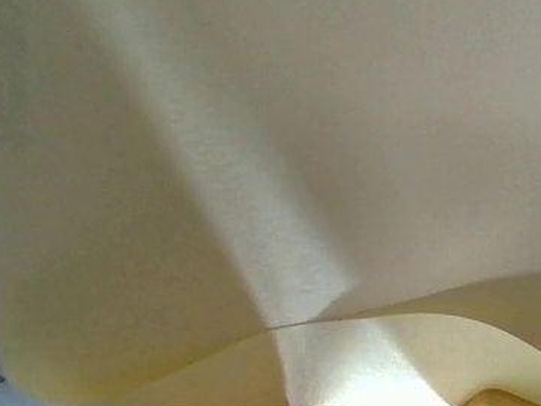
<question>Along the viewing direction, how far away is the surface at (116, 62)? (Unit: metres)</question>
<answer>0.058</answer>
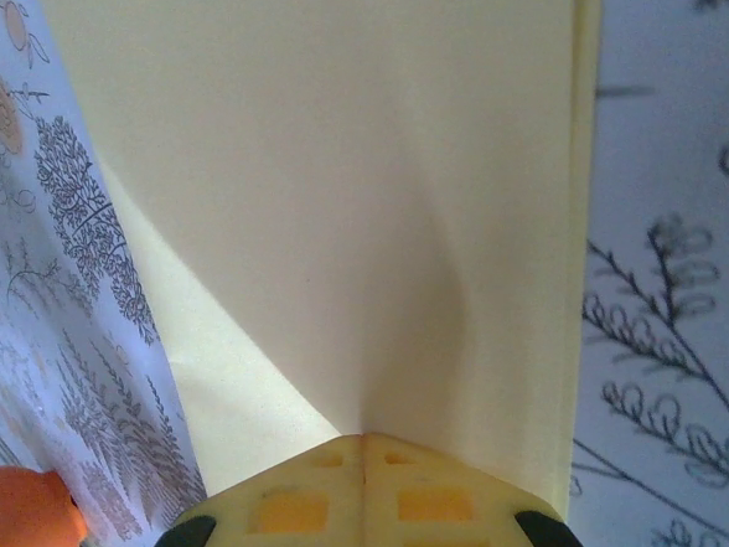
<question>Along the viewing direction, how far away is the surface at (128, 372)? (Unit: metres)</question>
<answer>0.167</answer>
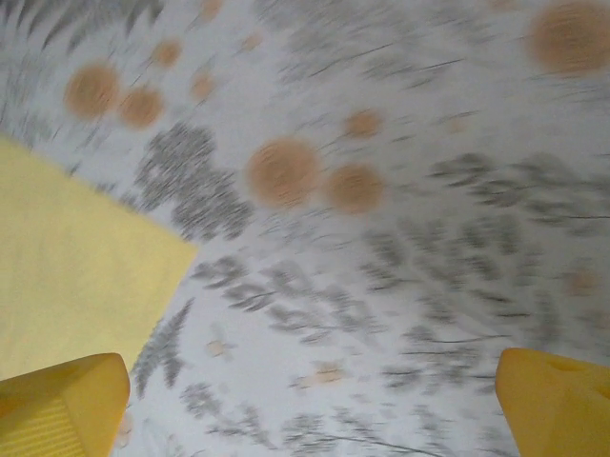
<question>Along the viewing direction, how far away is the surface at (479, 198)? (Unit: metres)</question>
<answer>0.192</answer>
